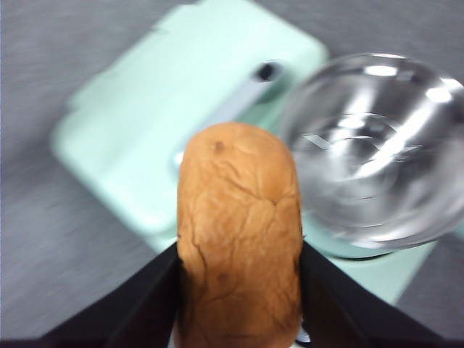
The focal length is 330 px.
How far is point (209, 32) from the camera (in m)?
0.35
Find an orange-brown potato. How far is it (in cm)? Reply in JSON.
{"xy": [241, 238], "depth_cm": 10.4}
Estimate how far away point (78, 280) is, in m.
0.36
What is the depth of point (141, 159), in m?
0.31
